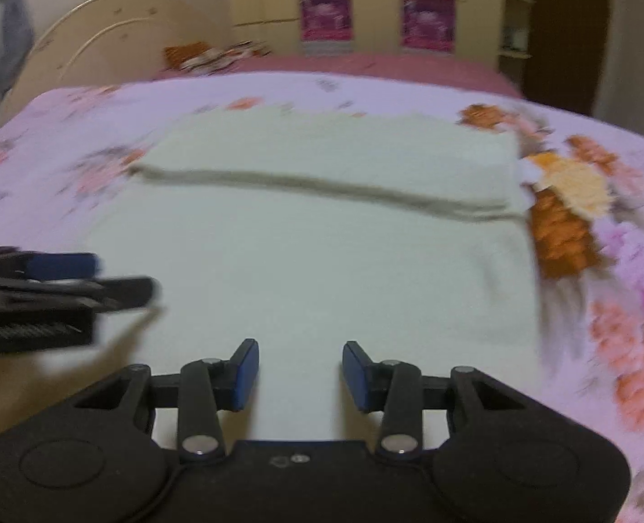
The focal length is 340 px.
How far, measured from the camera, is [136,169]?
12.73 inches

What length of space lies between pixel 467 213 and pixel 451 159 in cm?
7.7

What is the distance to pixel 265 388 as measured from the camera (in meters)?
0.16

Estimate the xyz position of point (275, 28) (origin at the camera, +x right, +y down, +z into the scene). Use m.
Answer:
(-0.334, -1.819, 2.159)

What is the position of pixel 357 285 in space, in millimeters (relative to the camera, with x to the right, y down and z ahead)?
(21, 15, 204)

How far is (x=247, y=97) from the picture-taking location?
46.1 centimetres

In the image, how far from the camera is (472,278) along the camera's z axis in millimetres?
200

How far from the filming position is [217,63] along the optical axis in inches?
67.38

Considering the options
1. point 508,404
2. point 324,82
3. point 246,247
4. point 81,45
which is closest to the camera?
point 508,404

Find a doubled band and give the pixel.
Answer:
[333,160]

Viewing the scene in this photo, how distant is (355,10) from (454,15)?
2.345 feet

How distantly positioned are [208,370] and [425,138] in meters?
0.32

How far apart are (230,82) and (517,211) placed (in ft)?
1.68

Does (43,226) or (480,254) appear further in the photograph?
(43,226)

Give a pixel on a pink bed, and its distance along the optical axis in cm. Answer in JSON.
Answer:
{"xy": [378, 65], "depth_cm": 145.7}

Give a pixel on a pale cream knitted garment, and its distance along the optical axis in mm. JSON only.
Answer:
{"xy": [310, 251], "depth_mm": 226}

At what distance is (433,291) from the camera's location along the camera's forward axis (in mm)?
196

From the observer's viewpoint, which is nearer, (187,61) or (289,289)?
(289,289)

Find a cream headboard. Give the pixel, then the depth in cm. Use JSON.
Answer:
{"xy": [97, 38], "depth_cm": 108.4}

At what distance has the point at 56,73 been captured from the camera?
3.104 feet

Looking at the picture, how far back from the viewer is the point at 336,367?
0.17 meters
